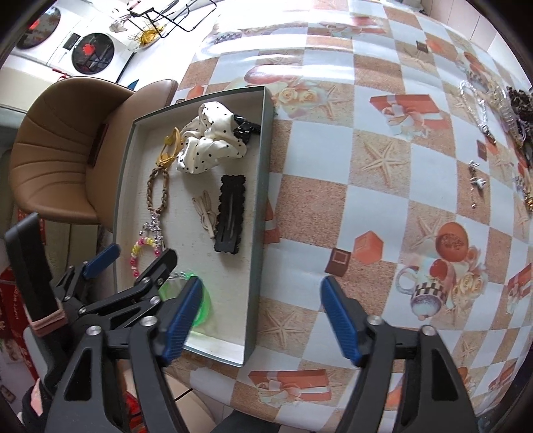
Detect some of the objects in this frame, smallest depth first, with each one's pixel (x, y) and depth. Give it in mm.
black hair clip: [243, 132]; 196 mm
black hair clip: [230, 217]; 209 mm
gray shallow box: [232, 282]; 213 mm
beige hair tie: [202, 204]; 223 mm
yellow hair tie: [164, 160]; 226 mm
colorful beaded bracelet: [136, 250]; 254 mm

